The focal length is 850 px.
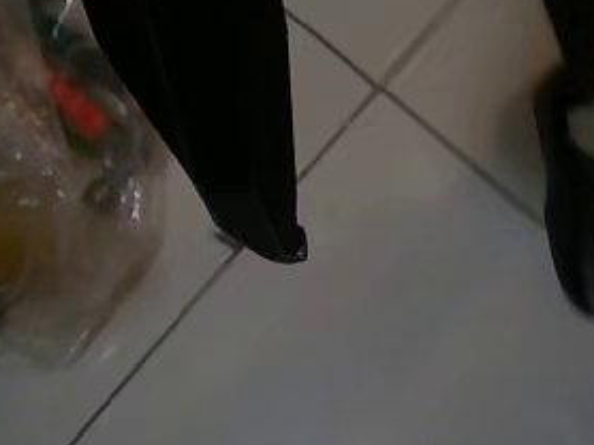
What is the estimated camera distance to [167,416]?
59.3 cm

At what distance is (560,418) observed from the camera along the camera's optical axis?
22.99 inches

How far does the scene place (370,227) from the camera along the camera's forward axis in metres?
0.617

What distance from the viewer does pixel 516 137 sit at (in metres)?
0.623

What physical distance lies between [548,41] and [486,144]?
3.48 inches

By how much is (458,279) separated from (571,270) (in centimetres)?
8.1

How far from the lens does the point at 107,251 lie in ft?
1.876

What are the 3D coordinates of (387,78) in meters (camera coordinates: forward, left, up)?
(0.634, -0.067, 0.103)

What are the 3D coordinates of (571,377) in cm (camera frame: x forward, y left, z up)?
(58.9, -19.8, -11.1)

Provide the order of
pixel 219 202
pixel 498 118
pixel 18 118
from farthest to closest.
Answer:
pixel 498 118
pixel 18 118
pixel 219 202

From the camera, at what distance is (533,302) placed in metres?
0.602

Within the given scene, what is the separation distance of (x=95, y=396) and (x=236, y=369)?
99 mm

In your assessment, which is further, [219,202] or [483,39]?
[483,39]

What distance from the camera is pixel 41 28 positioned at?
580 mm

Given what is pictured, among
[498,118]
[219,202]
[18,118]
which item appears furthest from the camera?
[498,118]

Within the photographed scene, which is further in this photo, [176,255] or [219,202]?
[176,255]

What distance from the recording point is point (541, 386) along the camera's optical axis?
23.23 inches

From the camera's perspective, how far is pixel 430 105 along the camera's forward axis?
63.0 centimetres

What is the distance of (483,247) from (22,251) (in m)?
0.310

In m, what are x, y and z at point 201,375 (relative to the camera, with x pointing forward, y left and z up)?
(0.597, 0.066, -0.107)

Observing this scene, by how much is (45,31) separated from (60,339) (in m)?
0.199

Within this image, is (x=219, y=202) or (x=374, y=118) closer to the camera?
(x=219, y=202)

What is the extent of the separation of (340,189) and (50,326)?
8.67 inches
